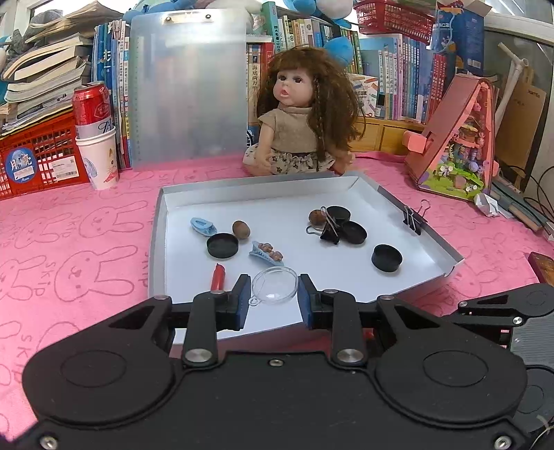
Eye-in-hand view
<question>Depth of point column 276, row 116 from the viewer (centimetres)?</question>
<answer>40.3cm</answer>
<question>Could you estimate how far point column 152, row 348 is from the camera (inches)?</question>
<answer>2.3in</answer>
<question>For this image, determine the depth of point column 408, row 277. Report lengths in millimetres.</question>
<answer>244mm</answer>
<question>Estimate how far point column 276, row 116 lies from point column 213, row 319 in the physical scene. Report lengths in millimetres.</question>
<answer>382mm</answer>
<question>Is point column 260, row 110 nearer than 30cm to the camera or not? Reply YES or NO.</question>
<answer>NO</answer>
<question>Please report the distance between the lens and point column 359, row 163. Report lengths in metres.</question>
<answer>0.523m</answer>
